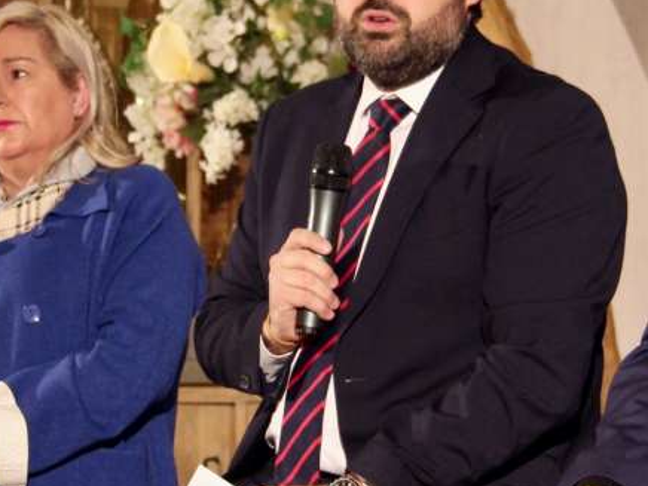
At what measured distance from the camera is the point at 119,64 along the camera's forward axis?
498 cm

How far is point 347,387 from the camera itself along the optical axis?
2.79m

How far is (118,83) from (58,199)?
1.63 m

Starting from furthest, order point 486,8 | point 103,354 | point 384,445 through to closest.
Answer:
point 486,8 → point 103,354 → point 384,445

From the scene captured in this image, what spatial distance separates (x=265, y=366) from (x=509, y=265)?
360mm

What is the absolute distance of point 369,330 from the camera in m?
2.81

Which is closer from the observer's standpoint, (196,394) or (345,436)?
(345,436)

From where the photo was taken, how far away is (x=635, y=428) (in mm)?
2547

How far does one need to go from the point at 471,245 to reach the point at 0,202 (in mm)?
936

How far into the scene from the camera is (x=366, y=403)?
2785 millimetres

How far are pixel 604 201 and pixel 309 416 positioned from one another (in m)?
0.48

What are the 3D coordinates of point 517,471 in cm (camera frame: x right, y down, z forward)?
(25, 29, 277)

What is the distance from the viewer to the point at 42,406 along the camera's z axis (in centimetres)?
316

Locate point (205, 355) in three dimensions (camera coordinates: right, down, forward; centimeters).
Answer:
(-17, 16, 302)

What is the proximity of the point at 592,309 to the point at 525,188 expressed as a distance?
0.18 m

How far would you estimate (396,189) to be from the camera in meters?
2.84

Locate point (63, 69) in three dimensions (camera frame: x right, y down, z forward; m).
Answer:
(-0.42, -0.28, 3.38)

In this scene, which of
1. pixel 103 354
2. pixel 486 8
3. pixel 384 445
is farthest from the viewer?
pixel 486 8

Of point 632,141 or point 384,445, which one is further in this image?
point 632,141

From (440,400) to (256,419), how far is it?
32cm

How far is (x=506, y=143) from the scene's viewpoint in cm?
282

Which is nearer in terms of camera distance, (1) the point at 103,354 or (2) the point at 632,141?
(1) the point at 103,354

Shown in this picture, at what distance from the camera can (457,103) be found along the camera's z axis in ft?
9.43
